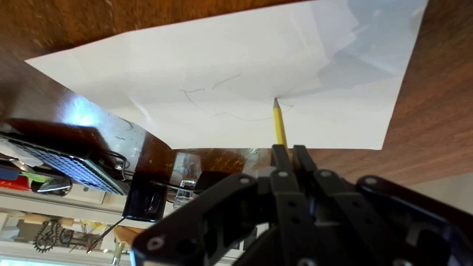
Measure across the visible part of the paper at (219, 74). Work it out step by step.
True size ≈ 28.9 cm
Endpoints: (46, 74), (404, 74)
Size in pixels = 404 - 46 = 358 px
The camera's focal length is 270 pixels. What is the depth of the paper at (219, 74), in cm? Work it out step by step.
Depth = focal length × true size / size in pixels = 270 × 28.9 / 358 = 21.8 cm
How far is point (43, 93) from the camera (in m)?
0.281
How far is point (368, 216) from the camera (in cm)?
9.1
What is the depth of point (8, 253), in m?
1.802
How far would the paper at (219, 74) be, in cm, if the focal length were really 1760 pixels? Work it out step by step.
Depth = focal length × true size / size in pixels = 1760 × 28.9 / 358 = 142.1 cm
